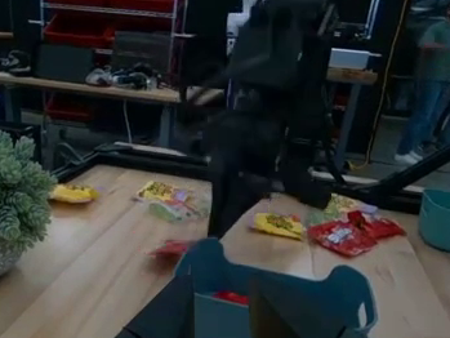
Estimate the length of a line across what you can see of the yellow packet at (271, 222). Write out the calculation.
Real size ≈ 7.0 cm
Edges: (254, 219), (303, 229)
Size in the image = √((303 - 254)² + (229 - 219)²) = 50 px
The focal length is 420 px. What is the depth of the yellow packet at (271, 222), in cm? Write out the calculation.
Depth = focal length × real size / size in the image = 420 × 7.0 / 50 = 58.8 cm
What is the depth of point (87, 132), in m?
3.705
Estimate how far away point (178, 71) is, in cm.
318.7
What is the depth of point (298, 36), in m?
0.350
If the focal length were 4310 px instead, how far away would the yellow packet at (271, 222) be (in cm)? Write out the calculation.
Depth = focal length × real size / size in the image = 4310 × 7.0 / 50 = 603.4 cm
